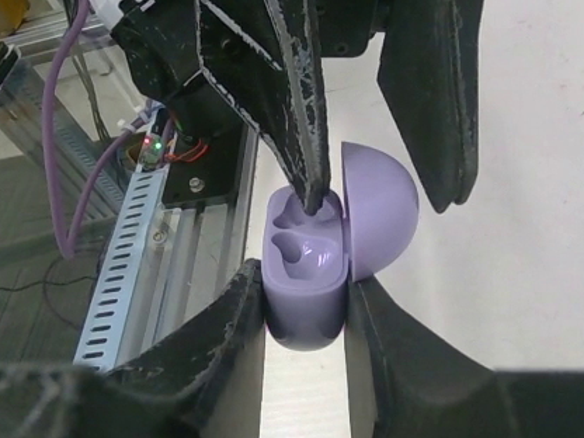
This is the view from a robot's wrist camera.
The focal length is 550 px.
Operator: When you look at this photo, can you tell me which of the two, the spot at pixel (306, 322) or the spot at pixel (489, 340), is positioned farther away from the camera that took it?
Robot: The spot at pixel (489, 340)
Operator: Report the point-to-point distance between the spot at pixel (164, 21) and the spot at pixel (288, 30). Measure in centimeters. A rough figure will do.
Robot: 32 cm
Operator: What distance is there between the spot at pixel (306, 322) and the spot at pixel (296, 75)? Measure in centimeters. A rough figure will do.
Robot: 6 cm
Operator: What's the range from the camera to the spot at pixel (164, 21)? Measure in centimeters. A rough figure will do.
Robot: 42 cm
